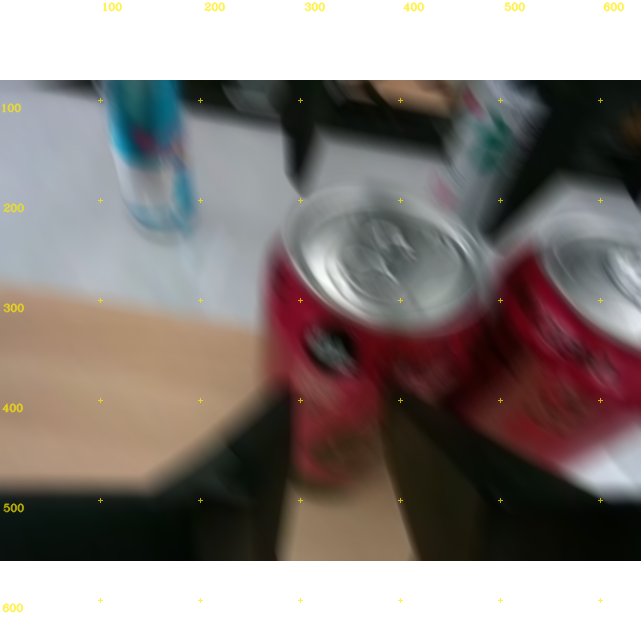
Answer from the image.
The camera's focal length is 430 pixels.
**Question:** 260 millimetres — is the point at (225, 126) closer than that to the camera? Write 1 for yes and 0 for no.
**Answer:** 0

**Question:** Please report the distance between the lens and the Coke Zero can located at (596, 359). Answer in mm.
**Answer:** The depth at the Coke Zero can located at (596, 359) is 115 millimetres.

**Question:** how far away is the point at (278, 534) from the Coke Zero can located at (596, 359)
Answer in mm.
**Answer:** The straight-line distance between the Coke Zero can located at (596, 359) and the point at (278, 534) is 93 millimetres.

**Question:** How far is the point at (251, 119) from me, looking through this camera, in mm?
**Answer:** In this image, the depth of the point at (251, 119) is roughly 469 millimetres.

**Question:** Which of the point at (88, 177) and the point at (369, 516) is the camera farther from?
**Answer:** Between the point at (88, 177) and the point at (369, 516), the more distant from the lens is the point at (88, 177).

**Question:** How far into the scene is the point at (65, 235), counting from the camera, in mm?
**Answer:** From the viewpoint of this photo, the point at (65, 235) is 330 millimetres away.

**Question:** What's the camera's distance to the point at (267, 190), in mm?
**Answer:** The point at (267, 190) has a depth from the camera of 400 millimetres.

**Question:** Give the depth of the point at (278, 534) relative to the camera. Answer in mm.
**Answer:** In camera coordinates, the point at (278, 534) has a depth of 75 millimetres.

